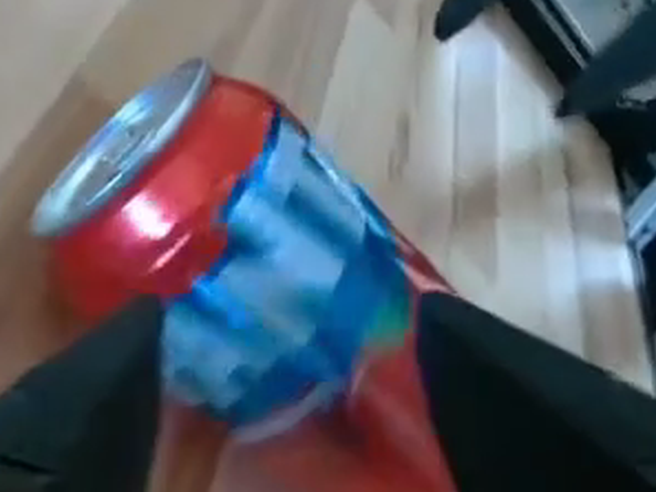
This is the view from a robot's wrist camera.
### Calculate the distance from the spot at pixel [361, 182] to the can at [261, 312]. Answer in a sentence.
The distance separating the spot at pixel [361, 182] and the can at [261, 312] is roughly 167 mm.

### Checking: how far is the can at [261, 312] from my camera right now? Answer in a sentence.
The can at [261, 312] lies at roughly 139 mm from the camera.

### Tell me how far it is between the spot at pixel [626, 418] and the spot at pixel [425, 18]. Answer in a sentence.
The Euclidean distance from the spot at pixel [626, 418] to the spot at pixel [425, 18] measures 391 mm.

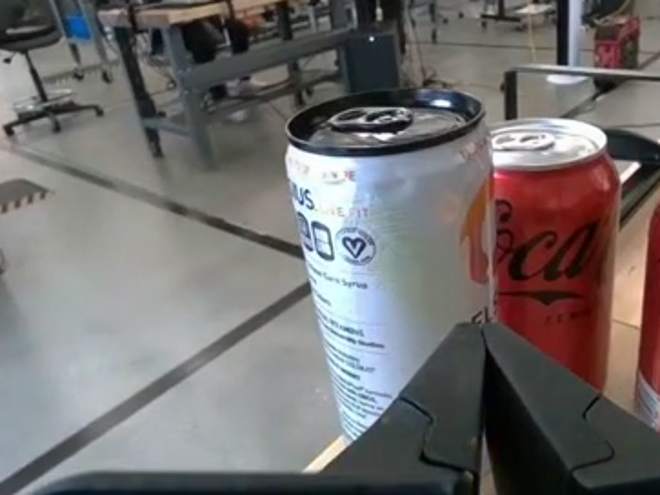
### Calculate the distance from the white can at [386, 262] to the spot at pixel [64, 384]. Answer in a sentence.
The distance separating the white can at [386, 262] and the spot at pixel [64, 384] is roughly 1990 mm.

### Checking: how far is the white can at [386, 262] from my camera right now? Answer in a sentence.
The white can at [386, 262] lies at roughly 150 mm from the camera.

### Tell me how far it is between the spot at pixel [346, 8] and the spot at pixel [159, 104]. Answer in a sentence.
The Euclidean distance from the spot at pixel [346, 8] to the spot at pixel [159, 104] measures 1346 mm.

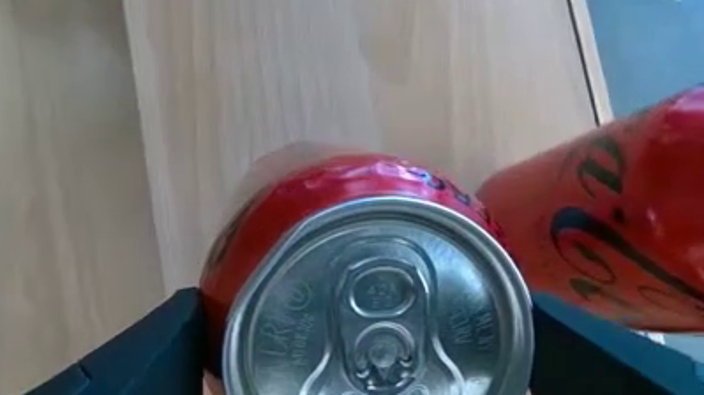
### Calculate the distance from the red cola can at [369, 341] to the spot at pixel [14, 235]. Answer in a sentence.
The distance separating the red cola can at [369, 341] and the spot at pixel [14, 235] is roughly 207 mm.

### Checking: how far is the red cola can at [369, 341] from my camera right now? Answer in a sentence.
The red cola can at [369, 341] lies at roughly 93 mm from the camera.

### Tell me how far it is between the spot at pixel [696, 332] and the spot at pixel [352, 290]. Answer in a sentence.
The Euclidean distance from the spot at pixel [696, 332] to the spot at pixel [352, 290] measures 105 mm.

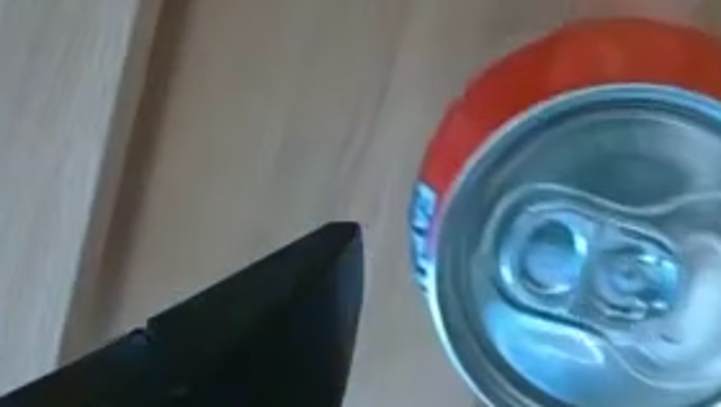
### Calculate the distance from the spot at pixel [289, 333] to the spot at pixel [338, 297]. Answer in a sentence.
The distance separating the spot at pixel [289, 333] and the spot at pixel [338, 297] is roughly 14 mm.

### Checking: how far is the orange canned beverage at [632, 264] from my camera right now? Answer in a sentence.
The orange canned beverage at [632, 264] lies at roughly 108 mm from the camera.

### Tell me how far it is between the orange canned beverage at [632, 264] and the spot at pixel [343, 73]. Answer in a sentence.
The Euclidean distance from the orange canned beverage at [632, 264] to the spot at pixel [343, 73] measures 143 mm.

